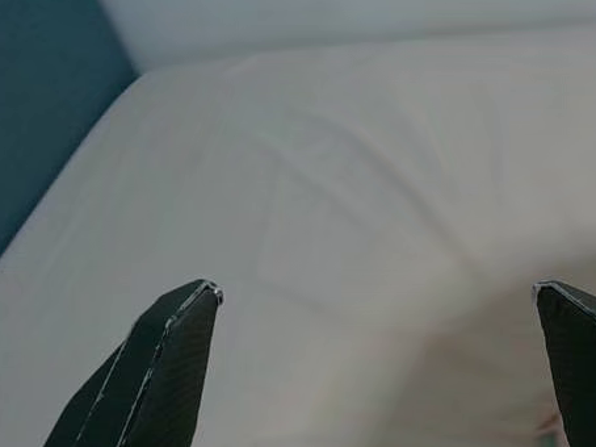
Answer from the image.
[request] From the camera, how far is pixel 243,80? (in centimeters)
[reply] Roughly 81.4 cm.
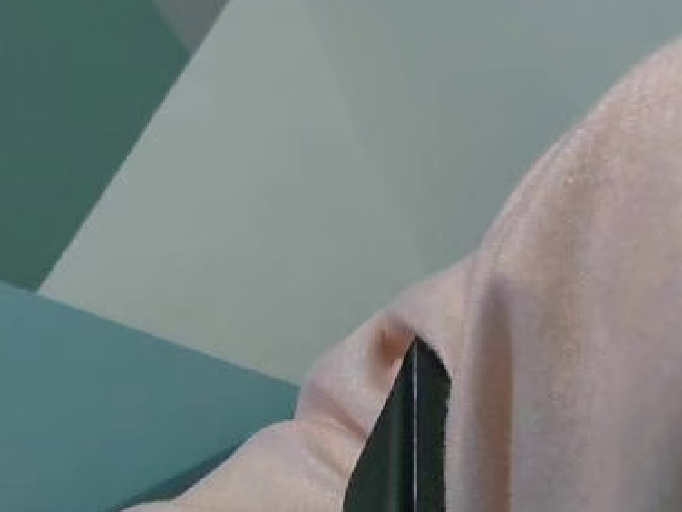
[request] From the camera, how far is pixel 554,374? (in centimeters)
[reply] Roughly 6.5 cm.
